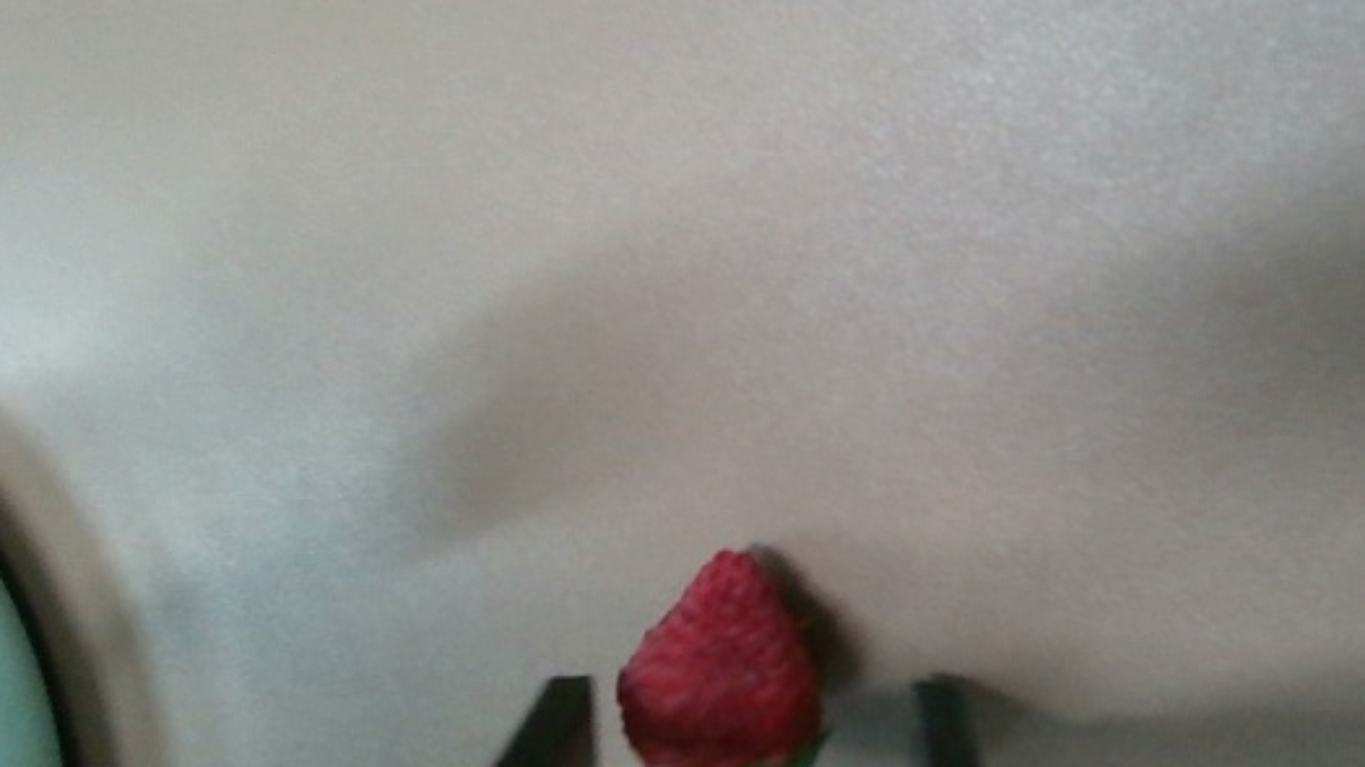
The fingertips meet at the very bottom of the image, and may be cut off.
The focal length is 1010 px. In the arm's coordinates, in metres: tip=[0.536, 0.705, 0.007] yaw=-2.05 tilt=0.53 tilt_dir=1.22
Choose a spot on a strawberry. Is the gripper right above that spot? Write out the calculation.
Strawberry: pixel (721, 695)
Going straight down, the gripper lands at: (756, 734)
Error right in the picture: about 0.002 m
Error up in the picture: about 0.013 m
Picture right, in the arm's axes = (cos(yaw), sin(yaw)) = (cos(-2.05), sin(-2.05)) = (-0.461, -0.887)
Picture up, in the arm's axes = (-sin(yaw), cos(yaw)) = (0.887, -0.461)
Move = error right * picture right + error up * picture up = 0.002 * (-0.461, -0.887) + 0.013 * (0.887, -0.461) = (0.011, -0.008) m
Goal = tip + move = (0.536, 0.705) + (0.011, -0.008) = (0.547, 0.697) m
Length of the move = sqrt(0.011^2 + (-0.008)^2) = 0.014 m
Lined up (within 0.02 m)? 0.014 < 0.02, so yes
